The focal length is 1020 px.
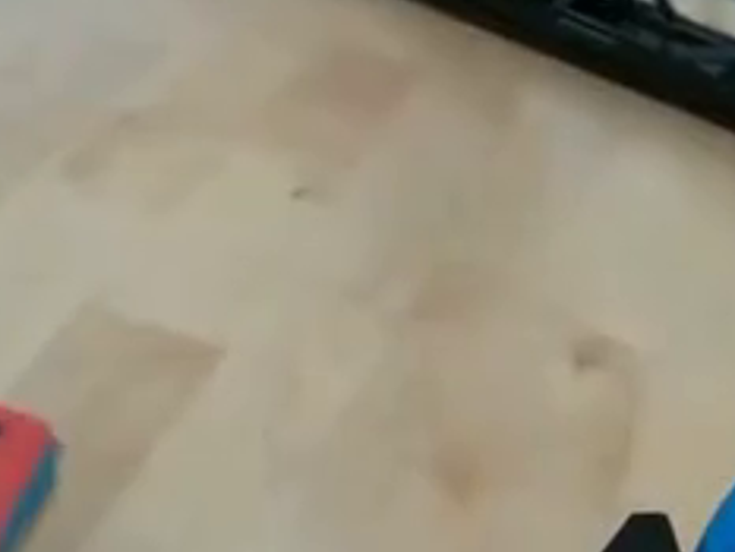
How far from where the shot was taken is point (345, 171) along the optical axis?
1.471 feet

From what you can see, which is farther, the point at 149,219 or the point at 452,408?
the point at 149,219

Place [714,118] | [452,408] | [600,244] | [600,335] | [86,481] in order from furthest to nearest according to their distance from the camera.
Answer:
[714,118], [600,244], [600,335], [452,408], [86,481]

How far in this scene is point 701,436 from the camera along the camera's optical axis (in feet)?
1.197

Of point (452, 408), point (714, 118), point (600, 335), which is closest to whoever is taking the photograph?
point (452, 408)

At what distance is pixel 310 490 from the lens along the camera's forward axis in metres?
0.320

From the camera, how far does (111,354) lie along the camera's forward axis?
349 mm

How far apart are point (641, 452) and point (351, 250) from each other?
0.138 metres

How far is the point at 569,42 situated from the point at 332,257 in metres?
0.228

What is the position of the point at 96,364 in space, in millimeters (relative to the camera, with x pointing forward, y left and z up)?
(346, 83, -29)

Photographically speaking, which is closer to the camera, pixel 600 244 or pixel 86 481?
pixel 86 481

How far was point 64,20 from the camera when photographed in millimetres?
492

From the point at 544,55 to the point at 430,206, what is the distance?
6.61 inches

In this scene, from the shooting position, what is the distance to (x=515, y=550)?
0.313 metres

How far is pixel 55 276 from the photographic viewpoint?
0.373 metres

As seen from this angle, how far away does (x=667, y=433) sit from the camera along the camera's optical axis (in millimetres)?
363

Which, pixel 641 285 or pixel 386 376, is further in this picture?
pixel 641 285

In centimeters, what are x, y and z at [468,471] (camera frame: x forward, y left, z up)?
(33.6, -3.4, -6.5)

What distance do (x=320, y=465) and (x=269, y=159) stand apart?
0.526ft

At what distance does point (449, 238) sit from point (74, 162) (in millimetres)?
143

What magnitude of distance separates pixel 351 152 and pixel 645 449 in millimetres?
186

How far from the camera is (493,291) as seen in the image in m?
0.407

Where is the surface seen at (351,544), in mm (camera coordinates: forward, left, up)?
(307, 4, -80)
